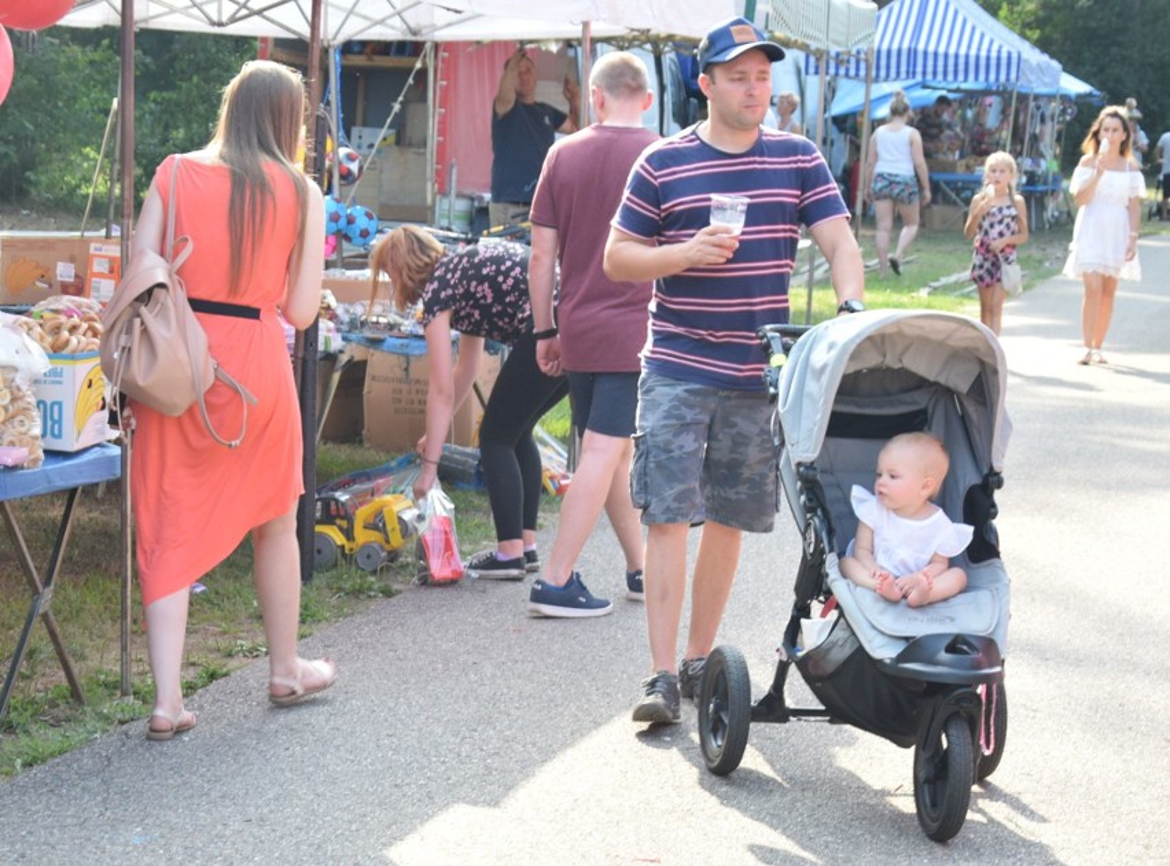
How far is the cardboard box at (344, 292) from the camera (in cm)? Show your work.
Endpoints: (323, 286), (370, 289)
Real size ≈ 26.4 cm
Apparent size = √((370 - 323)² + (289 - 286)²) = 47 px
Focal length ≈ 1650 px
Distance from the camera = focal length × real size / apparent size = 1650 × 26.4 / 47 = 926.8 cm
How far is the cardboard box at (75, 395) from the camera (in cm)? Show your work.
Endpoints: (61, 353), (77, 452)
Real size ≈ 30.4 cm
Apparent size = √((77 - 61)² + (452 - 353)²) = 100 px
Distance from the camera = focal length × real size / apparent size = 1650 × 30.4 / 100 = 501.6 cm
